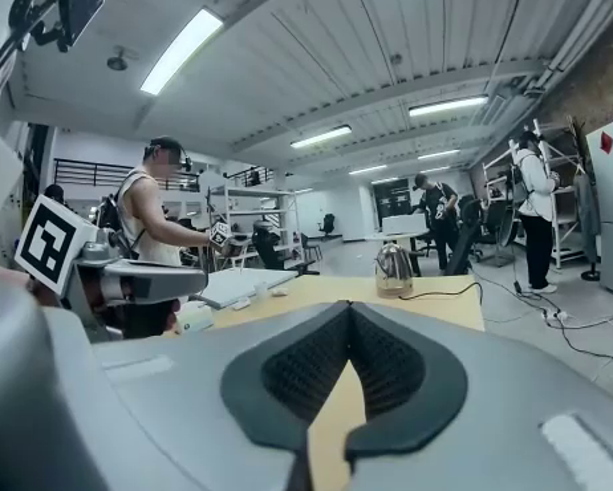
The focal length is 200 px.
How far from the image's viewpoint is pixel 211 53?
1.416 metres

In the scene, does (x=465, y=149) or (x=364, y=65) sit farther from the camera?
(x=465, y=149)

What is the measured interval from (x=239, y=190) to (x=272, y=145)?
4.329 ft

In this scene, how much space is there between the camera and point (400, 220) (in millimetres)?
2556

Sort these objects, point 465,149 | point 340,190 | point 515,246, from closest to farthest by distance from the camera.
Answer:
point 515,246, point 465,149, point 340,190

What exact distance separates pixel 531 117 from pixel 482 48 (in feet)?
6.166

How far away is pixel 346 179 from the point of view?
5035mm

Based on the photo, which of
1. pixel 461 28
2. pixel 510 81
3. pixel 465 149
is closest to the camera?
pixel 461 28

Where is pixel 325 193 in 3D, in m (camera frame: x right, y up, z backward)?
(0.510, 1.448, -5.419)

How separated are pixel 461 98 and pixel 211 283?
139.43 inches

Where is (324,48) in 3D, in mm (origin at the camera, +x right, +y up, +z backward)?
(78, 2002, -1451)

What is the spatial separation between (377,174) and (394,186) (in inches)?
21.61

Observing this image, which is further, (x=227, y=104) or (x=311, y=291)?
(x=227, y=104)

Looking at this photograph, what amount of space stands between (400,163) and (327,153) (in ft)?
6.120

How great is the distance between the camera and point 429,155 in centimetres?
381.1

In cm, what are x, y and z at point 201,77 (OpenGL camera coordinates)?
(-134.6, 181.9, -175.5)

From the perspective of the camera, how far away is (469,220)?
0.886 meters

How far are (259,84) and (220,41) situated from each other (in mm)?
793

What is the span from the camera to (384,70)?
1.745 meters

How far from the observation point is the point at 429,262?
3.382 metres

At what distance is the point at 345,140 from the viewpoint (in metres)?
3.988

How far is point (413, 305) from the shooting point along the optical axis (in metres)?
0.655

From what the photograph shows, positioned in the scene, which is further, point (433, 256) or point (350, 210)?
point (350, 210)
